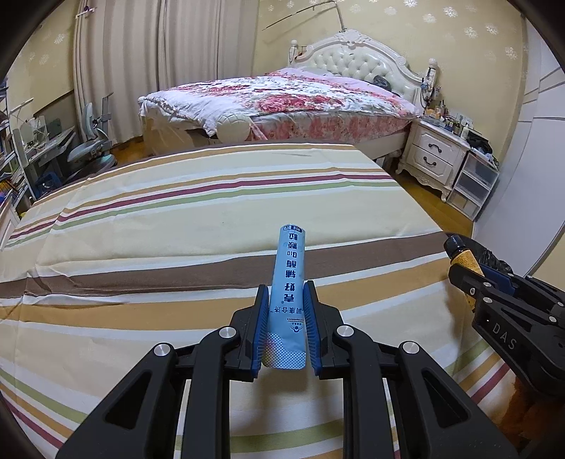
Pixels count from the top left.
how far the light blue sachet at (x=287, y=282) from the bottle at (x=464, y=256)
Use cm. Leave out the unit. 15.0
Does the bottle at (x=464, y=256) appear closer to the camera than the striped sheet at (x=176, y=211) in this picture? Yep
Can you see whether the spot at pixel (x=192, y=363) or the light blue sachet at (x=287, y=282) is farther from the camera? light blue sachet at (x=287, y=282)
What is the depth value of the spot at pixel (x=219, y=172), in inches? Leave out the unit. 11.0
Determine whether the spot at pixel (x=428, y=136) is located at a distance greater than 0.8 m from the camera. Yep
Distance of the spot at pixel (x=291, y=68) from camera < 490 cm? Yep
